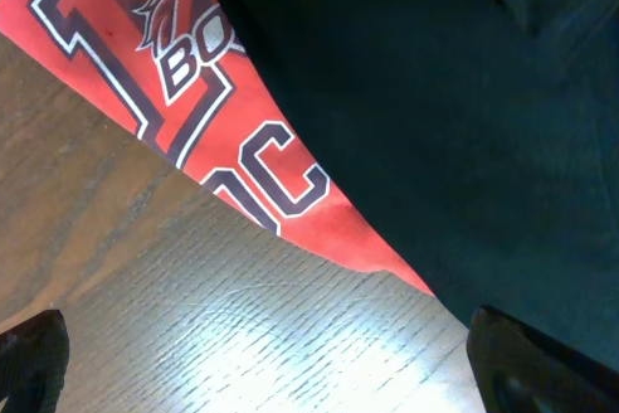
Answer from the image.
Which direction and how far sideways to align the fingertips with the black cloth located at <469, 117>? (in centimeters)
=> right 10.1 centimeters
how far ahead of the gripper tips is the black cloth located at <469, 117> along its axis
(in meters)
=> 0.127 meters
